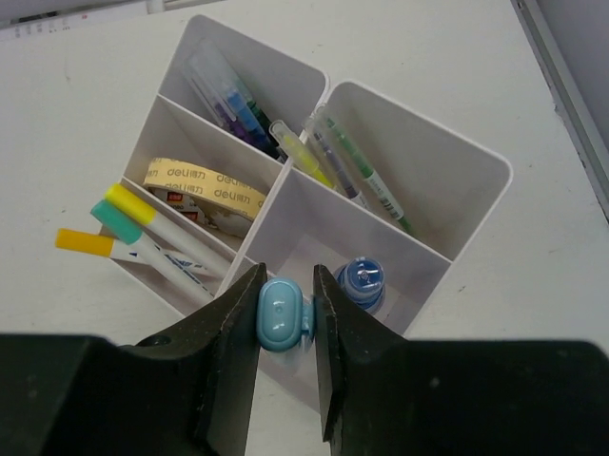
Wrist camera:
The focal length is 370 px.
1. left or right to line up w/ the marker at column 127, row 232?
From what I can see, left.
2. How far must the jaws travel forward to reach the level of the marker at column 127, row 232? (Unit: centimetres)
6.2cm ahead.
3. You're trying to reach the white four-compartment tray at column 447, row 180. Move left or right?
From what I can see, right.
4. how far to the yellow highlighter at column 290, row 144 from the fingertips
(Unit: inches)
Around 2.6in, I'd say.
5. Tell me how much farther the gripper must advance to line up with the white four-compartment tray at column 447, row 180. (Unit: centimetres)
About 6.2cm.
